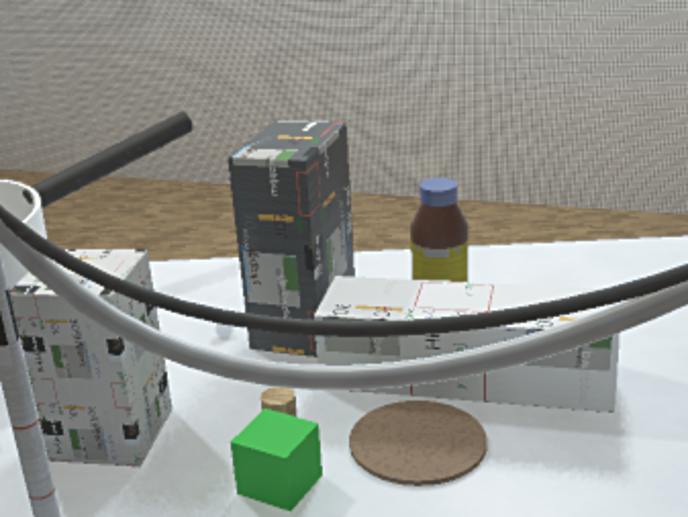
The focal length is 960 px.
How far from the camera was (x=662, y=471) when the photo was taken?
61.2 cm

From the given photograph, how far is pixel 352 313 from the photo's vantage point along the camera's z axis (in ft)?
2.269

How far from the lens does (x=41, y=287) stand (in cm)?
60.2

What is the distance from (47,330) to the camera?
603 mm

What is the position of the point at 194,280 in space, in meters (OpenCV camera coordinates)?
(-0.142, 0.022, 0.903)

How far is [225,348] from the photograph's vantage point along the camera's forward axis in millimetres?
782

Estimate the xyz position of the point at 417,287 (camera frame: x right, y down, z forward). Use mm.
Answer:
(55, 22, 725)

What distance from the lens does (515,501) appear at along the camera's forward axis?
0.591m

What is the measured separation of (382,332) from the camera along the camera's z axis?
41.2cm

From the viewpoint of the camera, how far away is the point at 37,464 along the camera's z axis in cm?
47.6

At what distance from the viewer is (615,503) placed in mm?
586
